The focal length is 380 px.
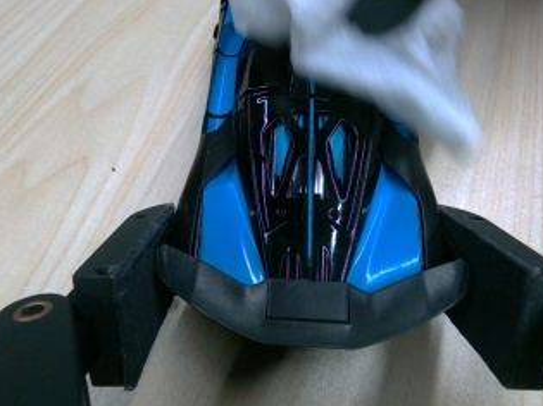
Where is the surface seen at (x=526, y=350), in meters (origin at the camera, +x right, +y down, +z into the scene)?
(0.045, 0.026, 0.066)

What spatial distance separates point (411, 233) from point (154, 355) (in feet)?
0.252

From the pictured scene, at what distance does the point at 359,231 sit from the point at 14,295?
106 millimetres

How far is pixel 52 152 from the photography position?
0.450 ft

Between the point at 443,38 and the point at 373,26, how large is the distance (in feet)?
0.067

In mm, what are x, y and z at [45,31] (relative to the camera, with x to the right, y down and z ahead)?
(-102, -78, 167)

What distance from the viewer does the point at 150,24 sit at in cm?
16.6

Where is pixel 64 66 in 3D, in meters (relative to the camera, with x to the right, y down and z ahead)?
(-0.088, -0.058, 0.157)

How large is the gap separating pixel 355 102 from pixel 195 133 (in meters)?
0.070

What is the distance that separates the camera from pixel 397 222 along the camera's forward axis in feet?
0.257

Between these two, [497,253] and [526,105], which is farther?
[526,105]

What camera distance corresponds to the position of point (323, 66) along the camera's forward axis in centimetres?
7.5

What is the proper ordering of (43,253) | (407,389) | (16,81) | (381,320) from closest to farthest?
(381,320), (407,389), (43,253), (16,81)

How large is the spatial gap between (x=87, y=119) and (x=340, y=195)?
0.364 feet

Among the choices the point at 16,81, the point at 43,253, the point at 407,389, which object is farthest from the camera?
the point at 16,81

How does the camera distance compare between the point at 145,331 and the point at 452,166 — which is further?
the point at 452,166

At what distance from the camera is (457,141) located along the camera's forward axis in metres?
0.087

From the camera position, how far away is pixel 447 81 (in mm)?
82

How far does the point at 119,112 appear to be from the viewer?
144 mm

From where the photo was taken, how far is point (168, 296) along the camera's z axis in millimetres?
86

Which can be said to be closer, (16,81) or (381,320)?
(381,320)

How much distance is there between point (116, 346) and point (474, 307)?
0.070 m

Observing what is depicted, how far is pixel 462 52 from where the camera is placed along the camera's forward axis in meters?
0.152
